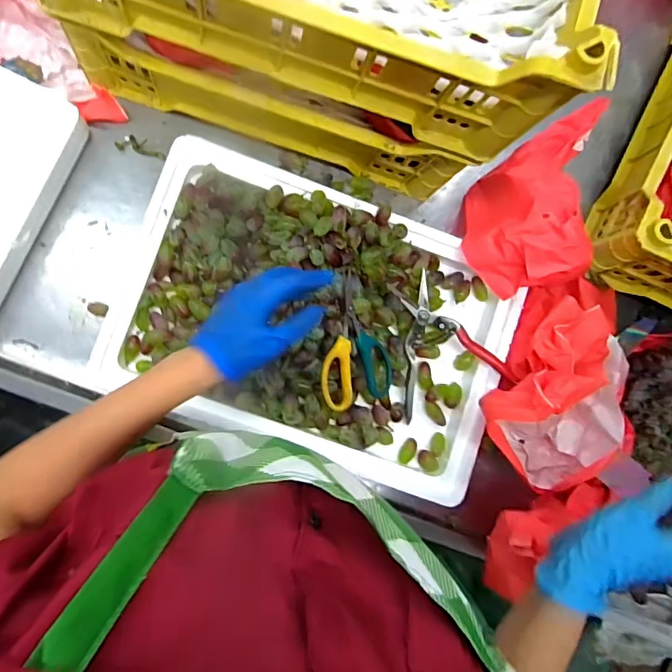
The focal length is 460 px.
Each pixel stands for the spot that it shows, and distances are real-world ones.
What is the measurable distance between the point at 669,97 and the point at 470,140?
35.4 centimetres

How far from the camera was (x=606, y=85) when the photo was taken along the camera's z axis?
1.160 ft

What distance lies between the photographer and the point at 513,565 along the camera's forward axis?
522 mm

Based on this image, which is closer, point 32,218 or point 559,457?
point 32,218

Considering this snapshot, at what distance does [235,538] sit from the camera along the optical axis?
0.773 feet

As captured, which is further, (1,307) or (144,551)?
(1,307)

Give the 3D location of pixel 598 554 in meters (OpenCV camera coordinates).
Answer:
(0.198, 0.167, 0.404)

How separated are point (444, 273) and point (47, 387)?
19.66 inches

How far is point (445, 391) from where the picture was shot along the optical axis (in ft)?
1.961

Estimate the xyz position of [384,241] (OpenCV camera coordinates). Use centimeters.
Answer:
(5.2, -11.5, 56.0)

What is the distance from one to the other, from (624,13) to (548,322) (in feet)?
1.466

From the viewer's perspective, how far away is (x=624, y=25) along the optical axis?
0.659 metres

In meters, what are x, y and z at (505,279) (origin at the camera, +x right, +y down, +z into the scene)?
(0.186, -0.067, 0.555)

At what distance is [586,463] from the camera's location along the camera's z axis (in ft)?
1.731

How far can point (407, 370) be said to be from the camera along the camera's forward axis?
58.3 centimetres

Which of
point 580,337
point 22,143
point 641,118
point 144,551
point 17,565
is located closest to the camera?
point 17,565

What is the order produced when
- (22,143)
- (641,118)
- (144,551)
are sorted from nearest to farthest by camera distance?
(144,551) < (22,143) < (641,118)

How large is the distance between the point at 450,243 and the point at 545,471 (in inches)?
11.34

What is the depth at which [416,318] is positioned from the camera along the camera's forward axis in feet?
1.891

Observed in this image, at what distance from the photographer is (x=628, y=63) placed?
66.2 centimetres

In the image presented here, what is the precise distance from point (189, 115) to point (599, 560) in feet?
1.950

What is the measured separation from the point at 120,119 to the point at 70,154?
78mm

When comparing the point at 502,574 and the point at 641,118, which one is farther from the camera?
the point at 641,118
